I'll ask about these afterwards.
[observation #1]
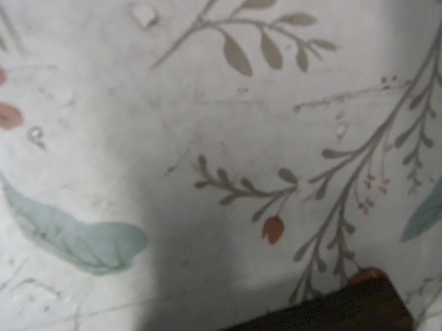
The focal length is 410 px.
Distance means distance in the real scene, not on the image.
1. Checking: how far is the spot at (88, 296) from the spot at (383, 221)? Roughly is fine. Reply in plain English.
roughly 7 cm
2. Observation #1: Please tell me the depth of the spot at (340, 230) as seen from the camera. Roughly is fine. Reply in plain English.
It's about 9 cm away.
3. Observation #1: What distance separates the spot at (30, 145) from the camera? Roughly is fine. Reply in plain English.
Its depth is about 8 cm.
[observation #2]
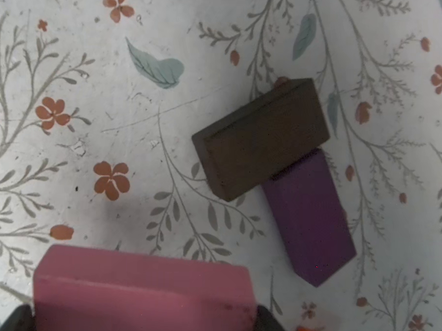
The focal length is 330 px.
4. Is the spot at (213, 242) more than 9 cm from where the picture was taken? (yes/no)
Yes
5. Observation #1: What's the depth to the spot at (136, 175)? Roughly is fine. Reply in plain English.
That's 8 cm.
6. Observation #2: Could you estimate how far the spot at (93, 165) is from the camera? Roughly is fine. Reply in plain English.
Close to 13 cm.
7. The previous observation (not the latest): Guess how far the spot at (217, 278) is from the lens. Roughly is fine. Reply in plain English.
Looks like 9 cm.
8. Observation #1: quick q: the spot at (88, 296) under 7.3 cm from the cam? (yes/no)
No
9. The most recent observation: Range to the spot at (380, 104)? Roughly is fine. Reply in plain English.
21 cm from the camera.
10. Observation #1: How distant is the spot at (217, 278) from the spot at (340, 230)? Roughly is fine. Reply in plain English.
Straight line: 3 cm.
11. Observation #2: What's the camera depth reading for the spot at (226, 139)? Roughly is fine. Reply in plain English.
About 14 cm.
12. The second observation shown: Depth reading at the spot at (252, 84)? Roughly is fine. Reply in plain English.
Its depth is about 16 cm.
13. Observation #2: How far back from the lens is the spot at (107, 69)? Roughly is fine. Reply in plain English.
13 cm or so.
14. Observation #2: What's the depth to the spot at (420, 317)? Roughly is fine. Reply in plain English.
About 25 cm from the camera.
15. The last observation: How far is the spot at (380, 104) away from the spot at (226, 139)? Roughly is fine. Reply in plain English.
About 11 cm, straight-line.
